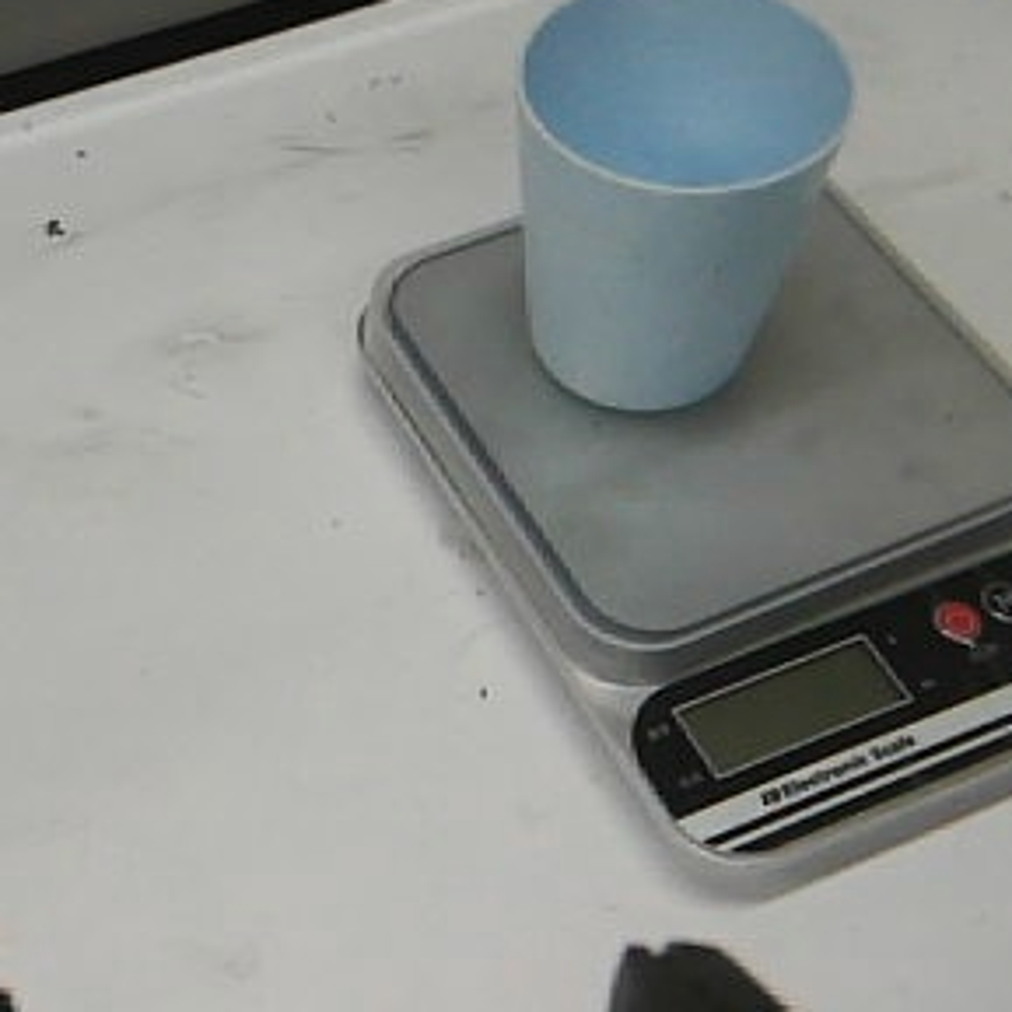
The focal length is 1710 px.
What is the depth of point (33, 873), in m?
0.41
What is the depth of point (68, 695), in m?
0.44
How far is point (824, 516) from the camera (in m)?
0.42
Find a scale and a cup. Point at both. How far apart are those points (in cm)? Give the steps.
Scale: at (838, 611), depth ≈ 42.5 cm
Cup: at (681, 113), depth ≈ 42.4 cm
Offset across the image ≈ 12.8 cm
Depth offset = 42.5 - 42.4 = 0.1 cm
Total distance = √(offset across the image² + depth offset²) = √(12.8² + 0.1²) = 12.8 cm
